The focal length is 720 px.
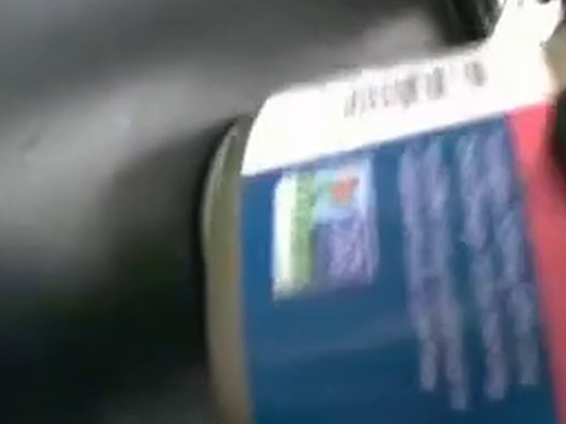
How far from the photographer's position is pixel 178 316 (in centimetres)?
15.5

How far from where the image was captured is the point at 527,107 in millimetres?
76

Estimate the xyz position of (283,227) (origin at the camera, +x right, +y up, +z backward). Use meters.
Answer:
(0.000, -0.002, -0.078)

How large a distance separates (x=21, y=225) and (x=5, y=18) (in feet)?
0.118

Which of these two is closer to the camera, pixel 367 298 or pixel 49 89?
pixel 367 298

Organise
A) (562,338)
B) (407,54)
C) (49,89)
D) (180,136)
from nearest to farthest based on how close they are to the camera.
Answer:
(562,338) → (49,89) → (180,136) → (407,54)

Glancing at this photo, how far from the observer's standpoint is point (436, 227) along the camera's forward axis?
0.071m

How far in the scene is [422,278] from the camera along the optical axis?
6.9 cm

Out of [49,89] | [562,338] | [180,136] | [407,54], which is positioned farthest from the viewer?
[407,54]

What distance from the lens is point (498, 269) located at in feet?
0.220

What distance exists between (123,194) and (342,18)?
0.128 metres

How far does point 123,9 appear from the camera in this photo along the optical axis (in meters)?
0.163

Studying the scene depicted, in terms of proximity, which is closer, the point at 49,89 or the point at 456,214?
the point at 456,214

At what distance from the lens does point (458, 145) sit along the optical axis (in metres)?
0.075

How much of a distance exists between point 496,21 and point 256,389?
1.098ft

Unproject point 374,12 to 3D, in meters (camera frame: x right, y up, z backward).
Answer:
(0.035, 0.073, -0.274)

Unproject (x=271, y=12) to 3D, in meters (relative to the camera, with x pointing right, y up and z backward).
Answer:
(-0.002, 0.055, -0.213)

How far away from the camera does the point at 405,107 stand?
0.083m

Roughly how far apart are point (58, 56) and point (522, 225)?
0.104 metres

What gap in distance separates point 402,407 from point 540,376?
0.53 inches

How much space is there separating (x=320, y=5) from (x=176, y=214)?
0.351 ft

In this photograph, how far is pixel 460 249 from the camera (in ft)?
0.227

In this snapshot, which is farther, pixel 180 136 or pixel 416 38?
pixel 416 38
